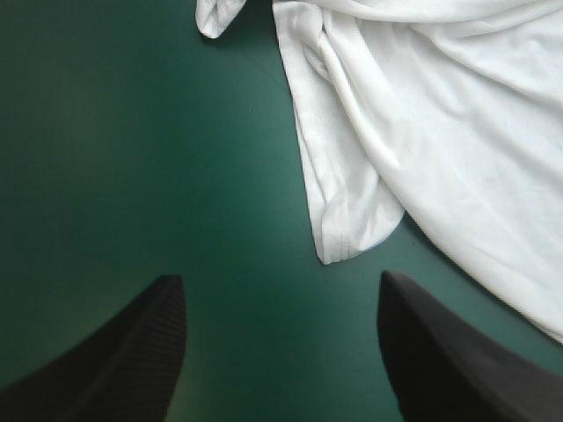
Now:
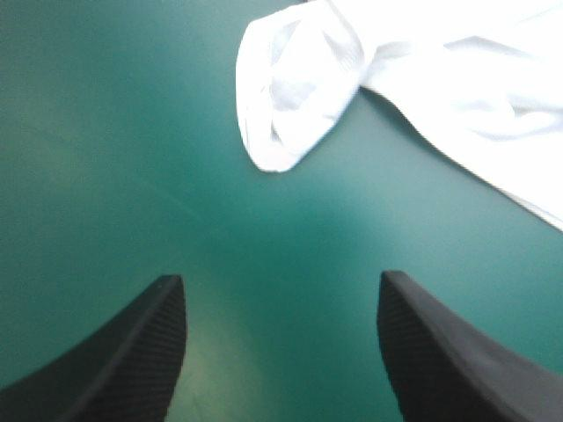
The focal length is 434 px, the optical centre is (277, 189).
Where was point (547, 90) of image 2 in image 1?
[561, 83]
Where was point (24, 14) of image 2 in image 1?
out of view
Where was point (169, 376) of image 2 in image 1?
on the gripper
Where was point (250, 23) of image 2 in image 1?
out of view
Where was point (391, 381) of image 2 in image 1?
on the gripper
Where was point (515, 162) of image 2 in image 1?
[530, 126]
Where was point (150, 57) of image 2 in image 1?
out of view
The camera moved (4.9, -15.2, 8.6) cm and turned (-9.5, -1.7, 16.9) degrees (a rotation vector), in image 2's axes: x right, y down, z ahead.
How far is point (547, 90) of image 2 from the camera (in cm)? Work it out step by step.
Match in image 1: (561, 83)
Lens distortion: small
Without the rotation = (561, 83) rotated by (9.5, 1.7, -16.9) degrees = (543, -89)
Shift in y = -89 - 90 = -179 px
Pixels from centre = -89 - 189 = -278 px
Depth = (focal length × move down - pixels from centre × move ahead) / shift = (434 × (-15.2) - (-278) × 8.6) / (-179) = (-6596.8 - (-2390.8)) / (-179) = -4206 / (-179) = 23.5 cm
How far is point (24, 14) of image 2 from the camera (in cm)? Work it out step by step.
Match in image 1: out of view, so can't triangulate
Estimated depth ≈ 29.1 cm
